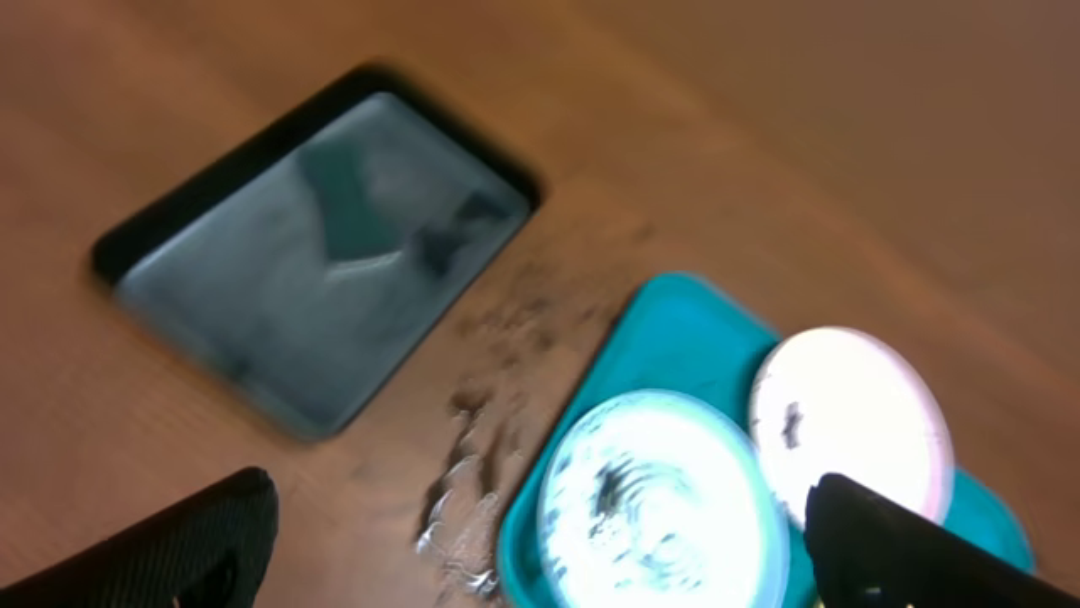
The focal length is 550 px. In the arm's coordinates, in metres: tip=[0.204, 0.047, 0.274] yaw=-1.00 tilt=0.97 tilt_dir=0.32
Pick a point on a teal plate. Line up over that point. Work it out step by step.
Teal plate: pixel (687, 345)
Going straight down, the gripper lands at: (382, 560)
Error right in the image ≈ 0.229 m
Error up in the image ≈ 0.170 m
Image right, in the arm's axes = (cos(yaw), sin(yaw)) = (cos(-1.00), sin(-1.00)) = (0.540, -0.841)
Image up, in the arm's axes = (-sin(yaw), cos(yaw)) = (0.841, 0.540)
Move = error right · image right + error up · image up = 0.229 · (0.540, -0.841) + 0.170 · (0.841, 0.540) = (0.267, -0.101) m
Goal = tip + move = (0.204, 0.047) + (0.267, -0.101) = (0.471, -0.054) m
Distance to move = √(0.267² + (-0.101)²) = 0.285 m
Lined up to begin with (within 0.02 m)? 0.285 ≥ 0.02, so no
